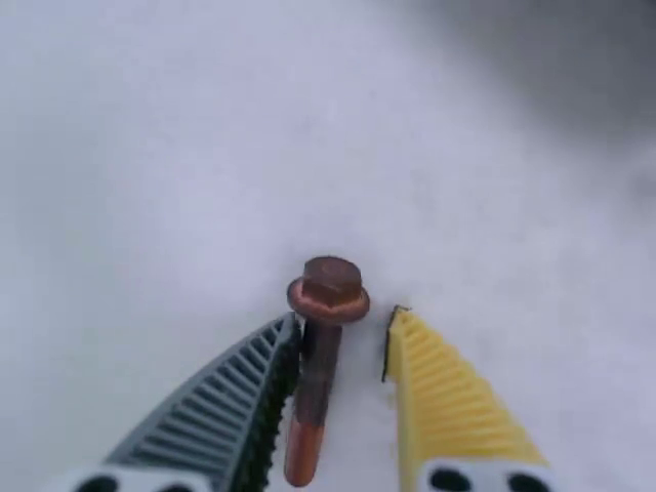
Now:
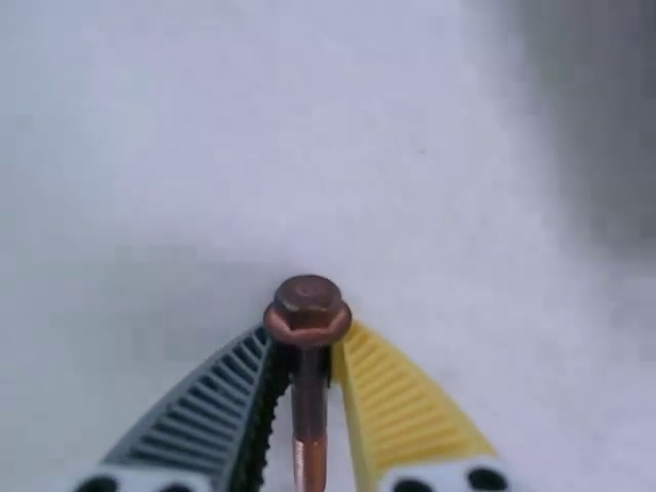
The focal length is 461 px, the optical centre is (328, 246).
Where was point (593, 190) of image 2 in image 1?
[529, 98]
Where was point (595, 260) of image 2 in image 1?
[571, 169]
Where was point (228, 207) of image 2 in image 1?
[202, 253]
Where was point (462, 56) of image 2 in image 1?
[335, 35]
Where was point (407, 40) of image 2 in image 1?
[280, 45]
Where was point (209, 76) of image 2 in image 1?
[141, 149]
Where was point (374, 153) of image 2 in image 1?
[300, 154]
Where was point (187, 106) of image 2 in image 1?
[135, 181]
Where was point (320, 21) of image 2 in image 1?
[203, 64]
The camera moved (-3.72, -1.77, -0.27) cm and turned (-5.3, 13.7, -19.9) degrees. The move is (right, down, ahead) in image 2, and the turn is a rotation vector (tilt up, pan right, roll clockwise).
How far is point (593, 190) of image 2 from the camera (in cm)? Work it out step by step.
Match in image 1: (529, 98)
Lens distortion: small
With the camera's turn undone = (529, 98) rotated by (5.3, -13.7, 19.9) degrees = (456, 120)
Shift in x = 456 - 593 = -137 px
Pixels from centre = 456 - 328 = 128 px
Depth = (focal length * move right - pixels from centre * move ahead) / shift = (461 * (-3.72) - 128 * (-0.27)) / (-137) = (-1714.92 - (-34.56)) / (-137) = -1680.36 / (-137) = 12.3 cm
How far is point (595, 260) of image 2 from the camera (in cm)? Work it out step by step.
Match in image 1: (571, 169)
Lens distortion: small
With the camera's turn undone = (571, 169) rotated by (5.3, -13.7, 19.9) degrees = (465, 197)
Shift in x = 465 - 595 = -130 px
Pixels from centre = 465 - 328 = 137 px
Depth = (focal length * move right - pixels from centre * move ahead) / shift = (461 * (-3.72) - 137 * (-0.27)) / (-130) = (-1714.92 - (-36.99)) / (-130) = -1677.93 / (-130) = 12.9 cm
